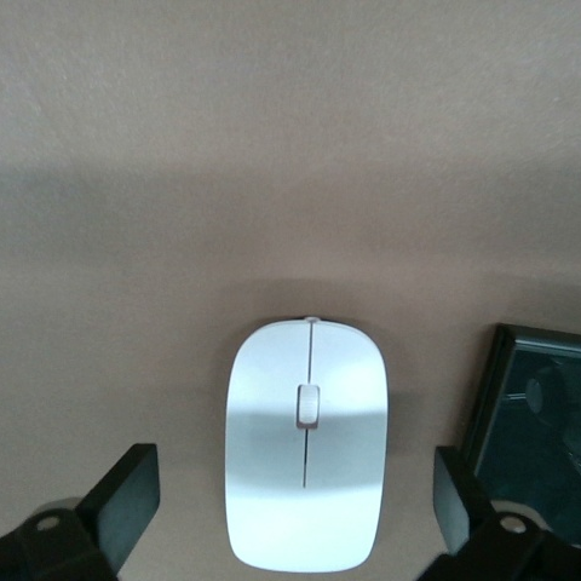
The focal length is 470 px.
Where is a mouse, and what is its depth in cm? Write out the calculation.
Location: (306, 406)
Edges: (225, 444), (385, 444)
Span in pixels = 385 - 225 = 160 px
Actual span ≈ 5.5 cm
Depth = focal length · actual span / span in pixels = 470 · 5.5 / 160 = 16.2 cm
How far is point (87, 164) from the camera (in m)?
0.15
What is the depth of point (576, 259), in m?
0.17
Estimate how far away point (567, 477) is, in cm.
17.8
